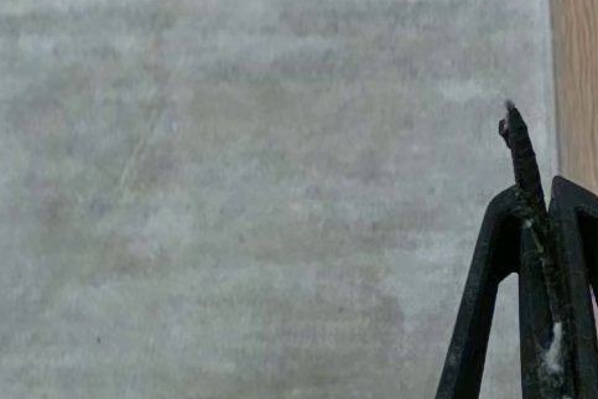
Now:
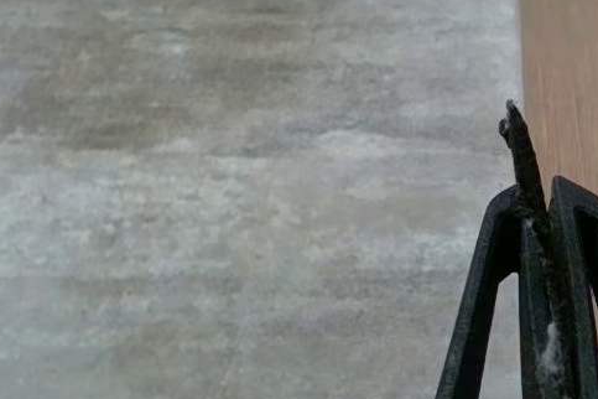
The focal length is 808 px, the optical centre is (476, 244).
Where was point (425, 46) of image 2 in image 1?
out of view
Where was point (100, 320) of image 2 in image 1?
out of view
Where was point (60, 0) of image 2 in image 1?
out of view
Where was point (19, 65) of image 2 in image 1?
out of view
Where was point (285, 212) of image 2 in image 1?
out of view
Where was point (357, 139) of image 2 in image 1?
out of view
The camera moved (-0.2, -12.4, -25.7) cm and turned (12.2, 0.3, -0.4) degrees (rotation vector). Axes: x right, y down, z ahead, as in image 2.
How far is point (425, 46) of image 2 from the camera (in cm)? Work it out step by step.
Match in image 1: out of view, so can't triangulate
Estimated depth ≈ 165.1 cm
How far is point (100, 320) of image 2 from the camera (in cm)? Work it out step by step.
Match in image 1: out of view, so can't triangulate
Estimated depth ≈ 121.2 cm
